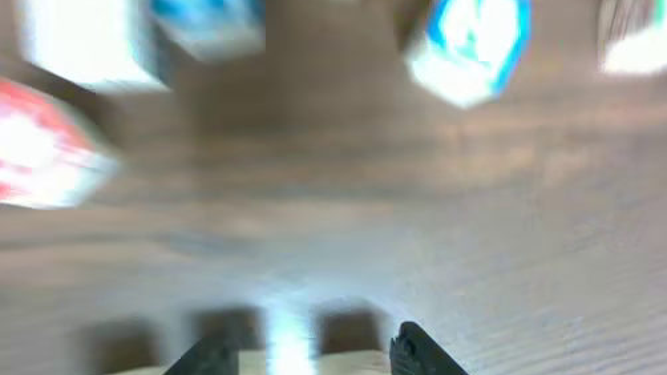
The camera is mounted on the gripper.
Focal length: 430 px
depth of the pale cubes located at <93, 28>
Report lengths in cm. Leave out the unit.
13.9
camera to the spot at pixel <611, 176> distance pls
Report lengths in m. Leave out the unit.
0.202
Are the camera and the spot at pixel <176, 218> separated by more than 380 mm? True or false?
False
